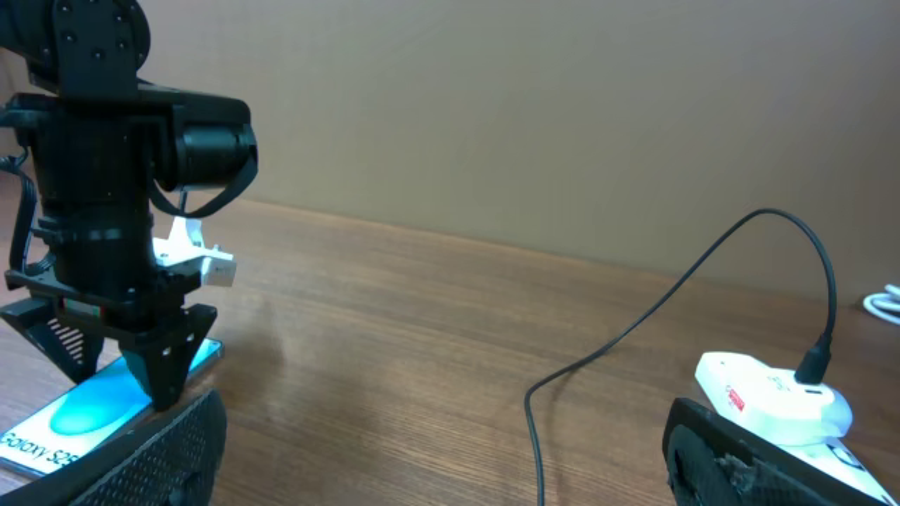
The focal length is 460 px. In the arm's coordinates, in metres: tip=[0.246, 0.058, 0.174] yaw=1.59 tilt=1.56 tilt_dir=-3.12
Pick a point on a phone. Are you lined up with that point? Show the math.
Phone: at (78, 411)
Spot straight below the gripper: below the image
Gap right in the image ≈ -0.245 m
Gap up in the image ≈ 0.162 m
Image right, in the arm's axes = (cos(yaw), sin(yaw)) = (cos(1.59), sin(1.59)) = (-0.019, 1.000)
Image up, in the arm's axes = (-sin(yaw), cos(yaw)) = (-1.000, -0.019)
Move = gap right × image right + gap up × image up = -0.245 × (-0.019, 1.000) + 0.162 × (-1.000, -0.019) = (-0.157, -0.248) m
Goal = tip + move = (0.246, 0.058) + (-0.157, -0.248) = (0.089, -0.190) m
Distance to move = √((-0.157)² + (-0.248)²) = 0.294 m
Lined up (within 0.02 m)? 0.294 ≥ 0.02, so no
